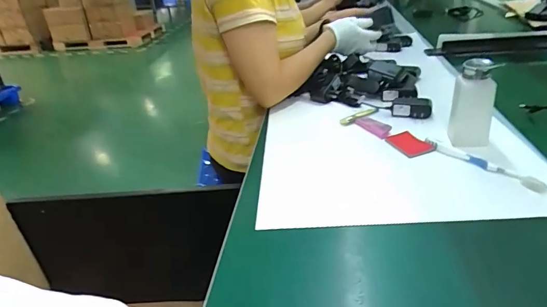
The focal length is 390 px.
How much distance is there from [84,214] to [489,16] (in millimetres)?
1625

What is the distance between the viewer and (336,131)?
890 mm

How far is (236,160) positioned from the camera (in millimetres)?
895

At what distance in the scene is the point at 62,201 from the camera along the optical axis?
0.781 m

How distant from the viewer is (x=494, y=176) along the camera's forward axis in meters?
0.559

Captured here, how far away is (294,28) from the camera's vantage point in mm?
842

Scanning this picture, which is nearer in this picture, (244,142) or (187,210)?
(187,210)

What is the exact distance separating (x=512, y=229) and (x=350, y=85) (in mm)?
454

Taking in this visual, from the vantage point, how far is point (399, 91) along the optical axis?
79.8 centimetres

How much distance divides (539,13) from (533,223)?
1.189m

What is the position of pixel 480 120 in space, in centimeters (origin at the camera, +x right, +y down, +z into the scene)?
(32.6, -5.3, 61.1)

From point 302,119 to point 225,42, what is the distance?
238 mm

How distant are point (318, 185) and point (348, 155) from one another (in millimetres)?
111

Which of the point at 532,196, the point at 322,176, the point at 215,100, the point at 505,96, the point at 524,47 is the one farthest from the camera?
the point at 505,96

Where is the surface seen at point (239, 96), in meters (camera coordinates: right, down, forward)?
(-0.072, -0.121, 0.822)

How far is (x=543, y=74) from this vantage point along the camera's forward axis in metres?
1.140

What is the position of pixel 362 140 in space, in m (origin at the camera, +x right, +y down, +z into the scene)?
(0.201, -0.029, 0.876)

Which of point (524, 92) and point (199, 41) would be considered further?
point (524, 92)

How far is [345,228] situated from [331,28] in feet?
1.705

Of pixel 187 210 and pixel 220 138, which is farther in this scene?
pixel 220 138

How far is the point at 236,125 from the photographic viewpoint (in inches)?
33.35

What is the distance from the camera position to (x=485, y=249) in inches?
19.05

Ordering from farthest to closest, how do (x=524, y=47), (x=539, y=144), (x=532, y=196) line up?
(x=524, y=47), (x=539, y=144), (x=532, y=196)
